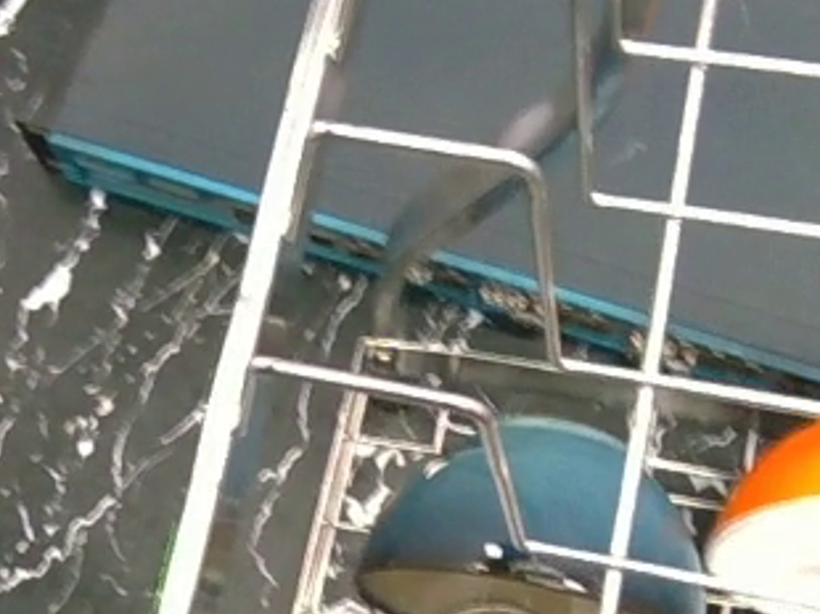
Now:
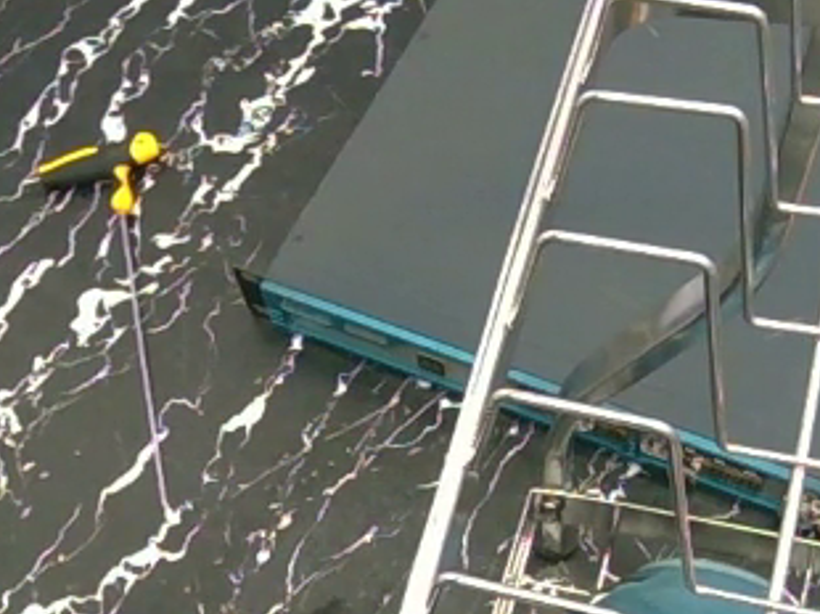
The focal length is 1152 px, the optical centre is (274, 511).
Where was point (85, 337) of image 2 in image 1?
out of view
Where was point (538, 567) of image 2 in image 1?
[373, 423]
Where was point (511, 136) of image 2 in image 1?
out of view
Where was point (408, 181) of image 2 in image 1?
[206, 4]
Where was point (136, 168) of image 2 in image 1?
out of view
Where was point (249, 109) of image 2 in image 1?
out of view
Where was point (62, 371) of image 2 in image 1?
out of view
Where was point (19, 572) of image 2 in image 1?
out of view
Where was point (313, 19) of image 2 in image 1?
out of view
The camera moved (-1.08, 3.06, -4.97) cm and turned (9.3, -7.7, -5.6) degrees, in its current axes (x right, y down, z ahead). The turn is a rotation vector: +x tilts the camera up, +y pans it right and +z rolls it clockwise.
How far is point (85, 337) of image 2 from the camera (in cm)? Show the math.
Match in image 1: out of view, so can't triangulate
Depth: about 68.0 cm
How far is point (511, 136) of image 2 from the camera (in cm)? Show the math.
Match in image 1: out of view, so can't triangulate
Depth: about 62.3 cm
